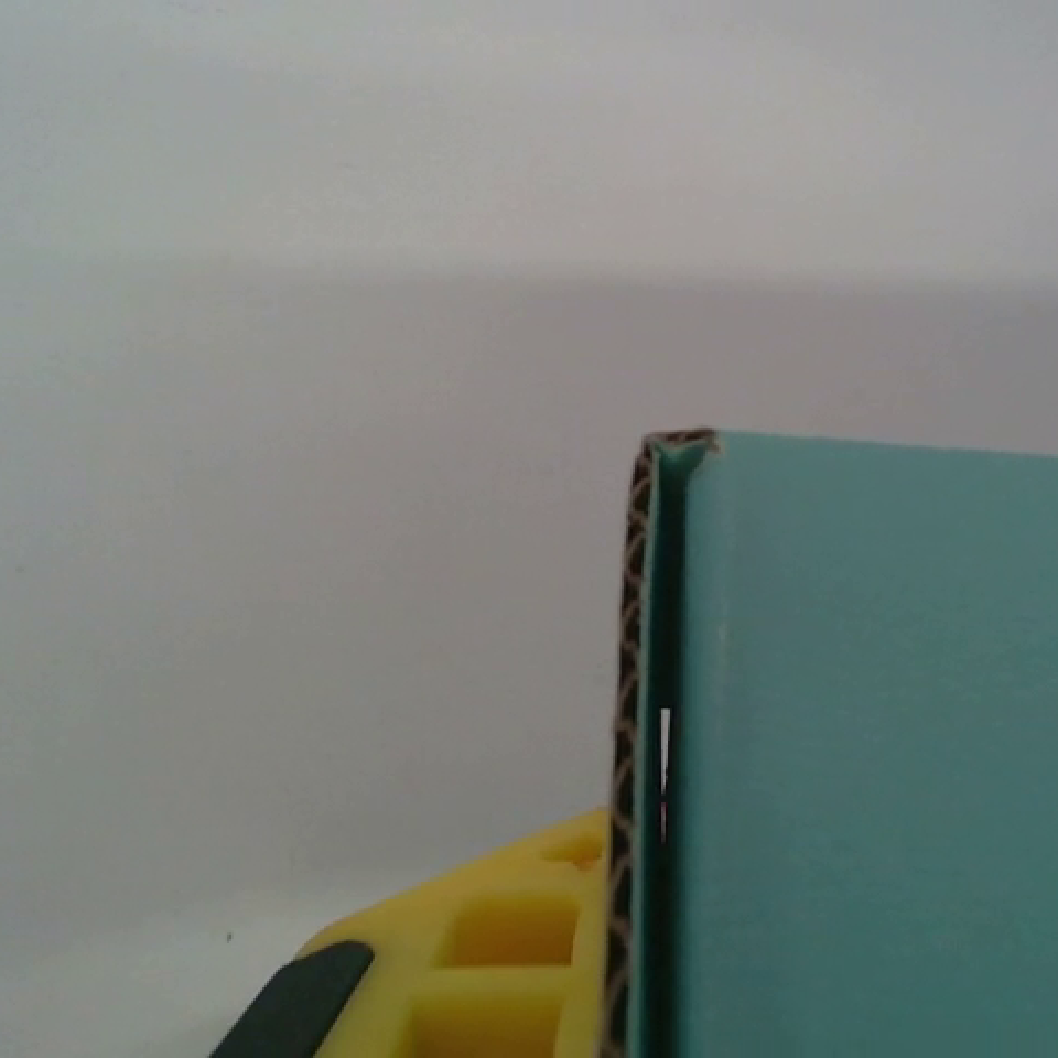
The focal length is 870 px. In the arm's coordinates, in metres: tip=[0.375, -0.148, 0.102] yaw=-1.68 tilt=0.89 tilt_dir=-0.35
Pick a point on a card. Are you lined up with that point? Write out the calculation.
Card: pixel (1021, 772)
Spot straight below the gripper: (678, 849)
Error right in the picture ≈ 0.010 m
Error up in the picture ≈ 0.003 m
Picture right, in the arm's axes = (cos(yaw), sin(yaw)) = (cos(-1.68), sin(-1.68)) = (-0.109, -0.994)
Picture up, in the arm's axes = (-sin(yaw), cos(yaw)) = (0.994, -0.109)
Move = error right × picture right + error up × picture up = 0.010 × (-0.109, -0.994) + 0.003 × (0.994, -0.109) = (0.002, -0.010) m
Target = tip + move = (0.375, -0.148) + (0.002, -0.010) = (0.377, -0.158) m
Length of the move = √(0.002² + (-0.010)²) = 0.010 m
Lined up (within 0.02 m)? 0.010 < 0.02, so yes
